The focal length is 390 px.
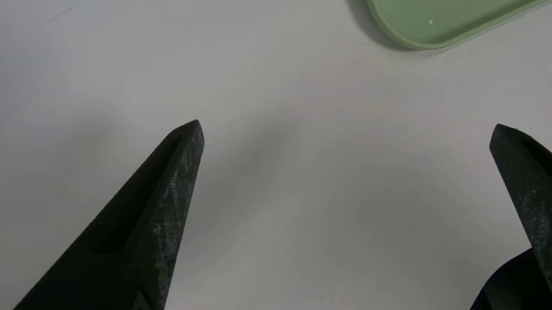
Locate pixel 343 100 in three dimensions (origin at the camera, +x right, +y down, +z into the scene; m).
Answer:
(0.039, -0.031, 0.218)

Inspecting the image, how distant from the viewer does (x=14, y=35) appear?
0.20 meters

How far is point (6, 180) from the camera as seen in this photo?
8.11 inches

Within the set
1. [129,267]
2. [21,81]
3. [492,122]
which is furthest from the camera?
[492,122]

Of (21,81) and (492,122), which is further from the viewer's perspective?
(492,122)

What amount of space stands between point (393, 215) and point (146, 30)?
17.1cm

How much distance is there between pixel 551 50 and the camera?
227 millimetres

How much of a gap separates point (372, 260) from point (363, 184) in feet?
0.15

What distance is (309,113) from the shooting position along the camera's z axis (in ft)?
0.71

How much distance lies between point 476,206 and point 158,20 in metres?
0.21

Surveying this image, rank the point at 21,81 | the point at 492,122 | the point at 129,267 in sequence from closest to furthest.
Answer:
1. the point at 129,267
2. the point at 21,81
3. the point at 492,122

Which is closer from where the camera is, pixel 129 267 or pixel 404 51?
pixel 129 267

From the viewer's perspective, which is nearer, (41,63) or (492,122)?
(41,63)

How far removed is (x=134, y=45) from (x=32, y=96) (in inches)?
2.19

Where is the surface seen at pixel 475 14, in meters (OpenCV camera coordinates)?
(0.120, -0.085, 0.219)

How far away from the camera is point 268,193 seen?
217 mm

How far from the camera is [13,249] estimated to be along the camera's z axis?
0.682 ft

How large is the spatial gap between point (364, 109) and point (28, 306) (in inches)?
7.21

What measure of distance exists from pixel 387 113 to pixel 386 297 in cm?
11.0

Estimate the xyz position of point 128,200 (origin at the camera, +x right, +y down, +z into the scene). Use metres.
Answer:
(-0.033, 0.010, 0.091)

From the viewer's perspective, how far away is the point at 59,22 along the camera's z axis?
0.20 m

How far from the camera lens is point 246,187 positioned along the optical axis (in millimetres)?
216

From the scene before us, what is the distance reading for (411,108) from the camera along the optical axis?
8.73 inches
